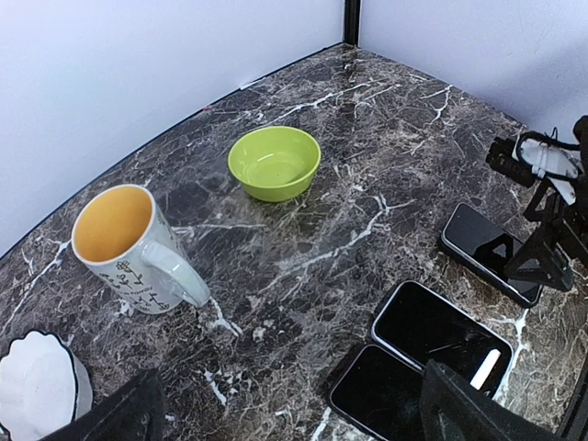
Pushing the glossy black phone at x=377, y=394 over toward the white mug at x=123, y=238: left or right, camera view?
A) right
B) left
B) left
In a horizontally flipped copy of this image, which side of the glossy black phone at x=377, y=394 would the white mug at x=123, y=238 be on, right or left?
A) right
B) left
A) right
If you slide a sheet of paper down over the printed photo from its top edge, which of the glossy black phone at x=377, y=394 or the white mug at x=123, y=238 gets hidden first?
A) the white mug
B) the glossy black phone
A) the white mug
